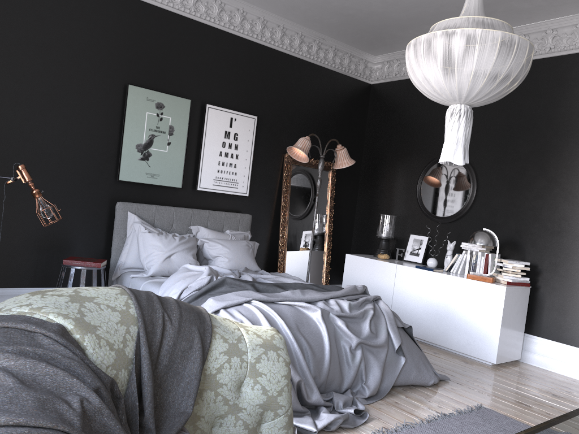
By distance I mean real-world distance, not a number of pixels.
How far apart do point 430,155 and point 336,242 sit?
1.93m

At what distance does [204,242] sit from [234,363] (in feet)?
13.2

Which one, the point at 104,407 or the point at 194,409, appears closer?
the point at 104,407

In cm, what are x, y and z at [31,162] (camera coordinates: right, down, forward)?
(-258, -65, 501)

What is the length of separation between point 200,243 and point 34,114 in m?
2.13

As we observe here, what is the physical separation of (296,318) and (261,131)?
345 centimetres

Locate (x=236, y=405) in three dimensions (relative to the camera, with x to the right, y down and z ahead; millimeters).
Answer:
(-190, 641, 1800)

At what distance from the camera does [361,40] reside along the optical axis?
23.2ft

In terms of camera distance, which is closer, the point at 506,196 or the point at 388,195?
the point at 506,196

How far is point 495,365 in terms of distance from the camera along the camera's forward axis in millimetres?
5485

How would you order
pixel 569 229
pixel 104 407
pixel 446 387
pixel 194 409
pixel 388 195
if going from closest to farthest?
1. pixel 104 407
2. pixel 194 409
3. pixel 446 387
4. pixel 569 229
5. pixel 388 195

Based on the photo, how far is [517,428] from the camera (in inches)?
148

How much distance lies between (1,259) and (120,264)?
111cm

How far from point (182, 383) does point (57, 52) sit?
458 centimetres

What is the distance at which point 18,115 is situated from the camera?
4.89 metres

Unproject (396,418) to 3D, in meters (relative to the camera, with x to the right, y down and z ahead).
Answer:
(0.79, 1.42, 3.71)

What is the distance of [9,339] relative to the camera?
1.12 metres

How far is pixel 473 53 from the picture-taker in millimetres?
2879

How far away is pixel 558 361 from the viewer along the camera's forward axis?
17.9 ft

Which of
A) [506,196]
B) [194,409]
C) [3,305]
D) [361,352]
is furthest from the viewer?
[506,196]

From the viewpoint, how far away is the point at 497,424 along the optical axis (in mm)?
3811

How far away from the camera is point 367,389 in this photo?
3991mm

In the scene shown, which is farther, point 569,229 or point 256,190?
point 256,190
